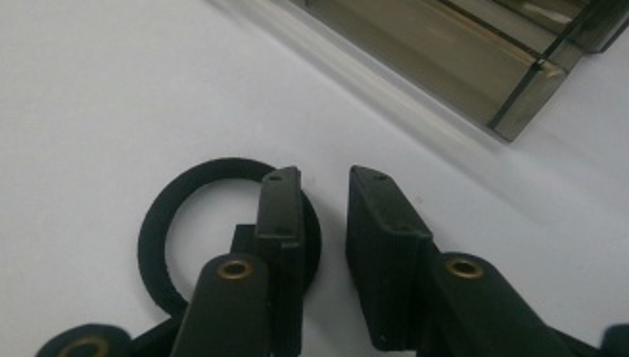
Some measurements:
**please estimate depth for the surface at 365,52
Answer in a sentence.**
The distance from the camera to the surface at 365,52 is 140 mm.

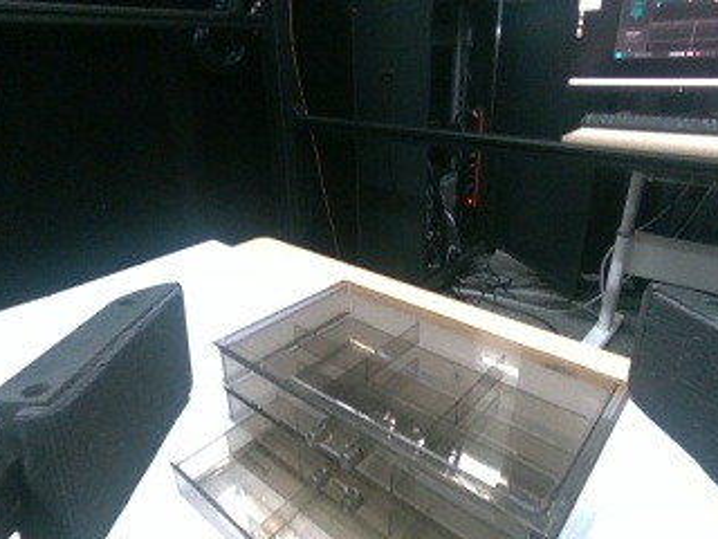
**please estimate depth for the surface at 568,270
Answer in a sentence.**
The distance from the camera to the surface at 568,270 is 1931 mm.

